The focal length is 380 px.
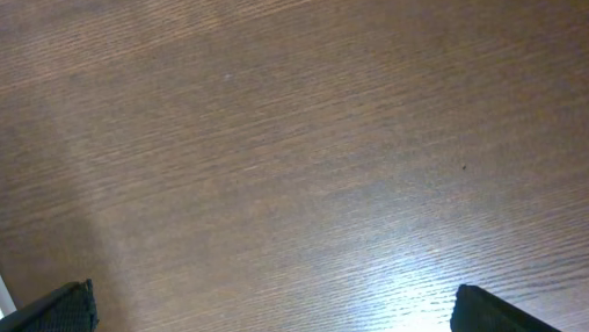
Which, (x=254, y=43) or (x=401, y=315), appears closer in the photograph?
(x=254, y=43)

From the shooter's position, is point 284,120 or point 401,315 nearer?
point 284,120

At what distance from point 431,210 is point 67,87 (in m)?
0.292

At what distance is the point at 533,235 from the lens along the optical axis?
0.994ft

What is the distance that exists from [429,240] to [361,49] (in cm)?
15.5

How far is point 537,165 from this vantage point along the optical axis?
29.8cm

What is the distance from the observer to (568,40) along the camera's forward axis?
0.289m

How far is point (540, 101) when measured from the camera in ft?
0.960

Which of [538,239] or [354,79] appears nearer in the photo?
[354,79]

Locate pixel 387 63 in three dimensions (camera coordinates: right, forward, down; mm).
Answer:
(69, 283, -76)

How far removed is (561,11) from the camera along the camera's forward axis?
0.287 metres

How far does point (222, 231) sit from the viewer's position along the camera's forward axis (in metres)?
0.288

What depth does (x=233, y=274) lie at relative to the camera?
11.50 inches

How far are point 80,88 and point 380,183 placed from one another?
9.37 inches

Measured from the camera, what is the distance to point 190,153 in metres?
0.281

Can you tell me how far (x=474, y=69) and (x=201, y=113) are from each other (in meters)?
0.207

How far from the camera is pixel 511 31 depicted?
0.286m

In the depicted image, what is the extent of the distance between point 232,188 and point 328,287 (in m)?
0.108

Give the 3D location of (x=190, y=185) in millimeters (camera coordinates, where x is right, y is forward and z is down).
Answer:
(-80, 283, 15)

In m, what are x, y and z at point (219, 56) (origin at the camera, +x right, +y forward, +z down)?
(-0.056, 0.275, -0.081)

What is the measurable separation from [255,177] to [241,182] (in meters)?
0.012
